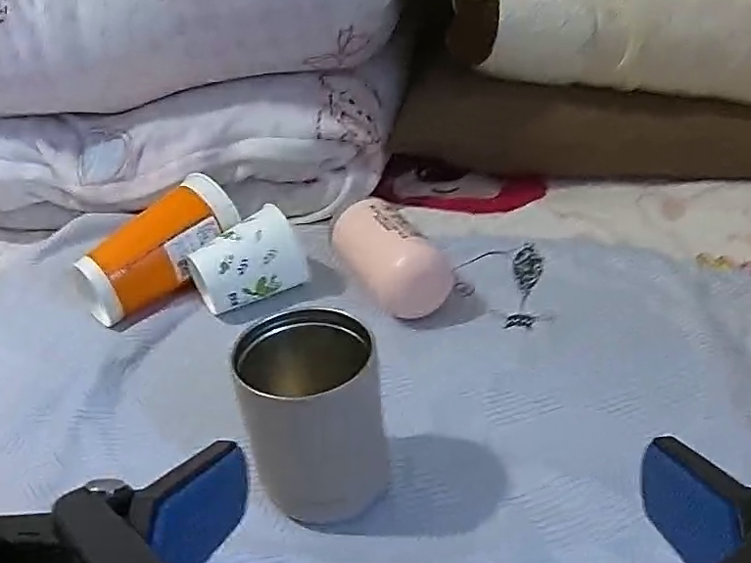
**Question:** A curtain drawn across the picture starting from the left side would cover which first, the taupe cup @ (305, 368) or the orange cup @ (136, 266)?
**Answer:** the orange cup

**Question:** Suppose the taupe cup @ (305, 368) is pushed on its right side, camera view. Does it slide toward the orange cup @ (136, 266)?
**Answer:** yes

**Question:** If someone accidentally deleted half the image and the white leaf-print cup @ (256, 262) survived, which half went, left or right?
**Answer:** right

